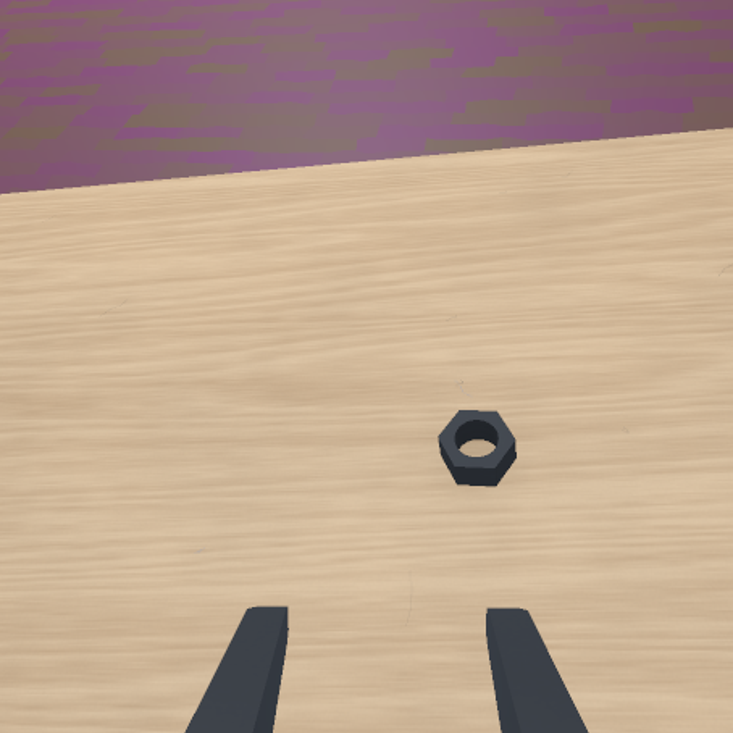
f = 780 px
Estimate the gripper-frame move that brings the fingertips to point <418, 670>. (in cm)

0.8 cm to the right, 6.5 cm down and 7.3 cm forward.

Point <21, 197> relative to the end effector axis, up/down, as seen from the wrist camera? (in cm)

3.4 cm up.

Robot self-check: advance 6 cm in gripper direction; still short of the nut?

Yes.

